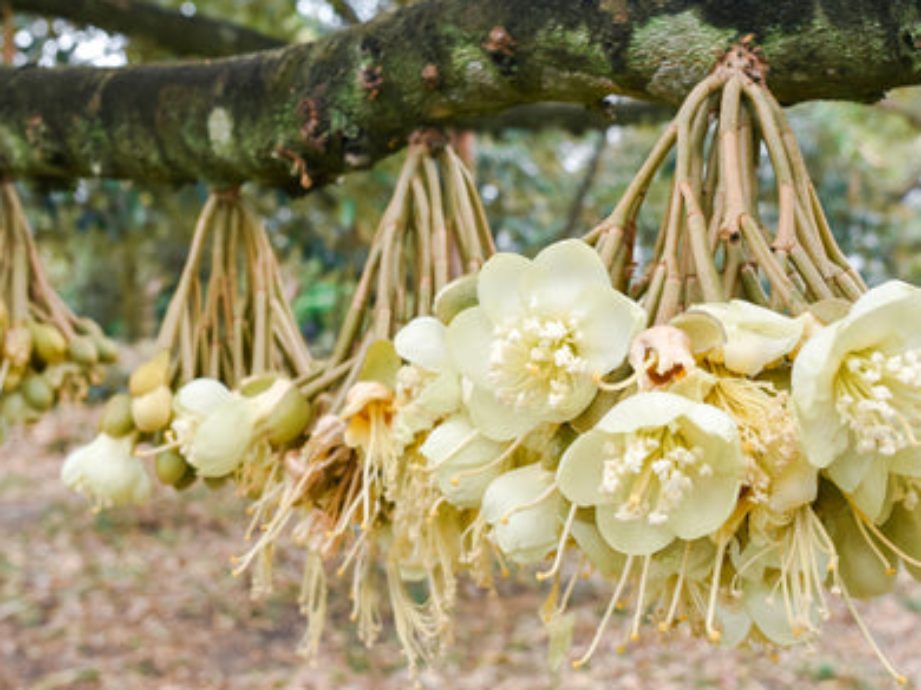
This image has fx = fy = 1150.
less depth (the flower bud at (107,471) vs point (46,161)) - the flower bud at (107,471)
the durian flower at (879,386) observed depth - 31.1 centimetres
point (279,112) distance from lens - 55.8 centimetres
